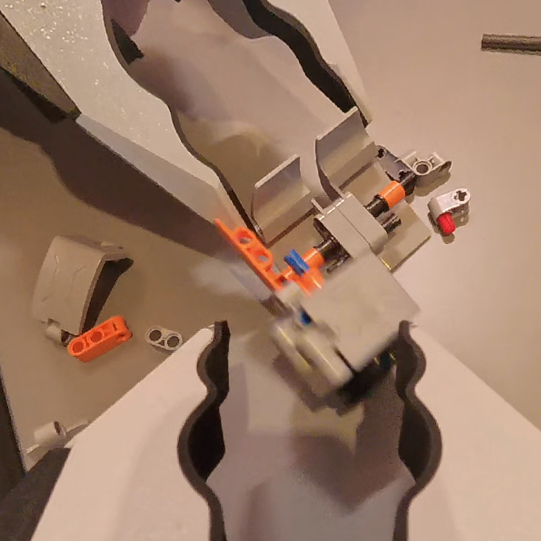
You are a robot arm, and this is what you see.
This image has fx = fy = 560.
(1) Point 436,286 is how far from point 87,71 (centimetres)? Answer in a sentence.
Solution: I'd say 13.3 cm.
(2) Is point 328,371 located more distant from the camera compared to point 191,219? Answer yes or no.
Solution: no
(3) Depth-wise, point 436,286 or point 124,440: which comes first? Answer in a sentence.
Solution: The nearer one is point 124,440.
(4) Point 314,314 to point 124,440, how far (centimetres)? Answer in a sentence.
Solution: I'd say 7.8 cm.
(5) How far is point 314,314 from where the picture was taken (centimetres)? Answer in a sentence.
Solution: I'd estimate 15.7 cm.
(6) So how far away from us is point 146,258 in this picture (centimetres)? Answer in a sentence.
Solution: That's 24.4 cm.
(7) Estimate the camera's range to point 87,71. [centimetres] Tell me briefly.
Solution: 18.1 cm.
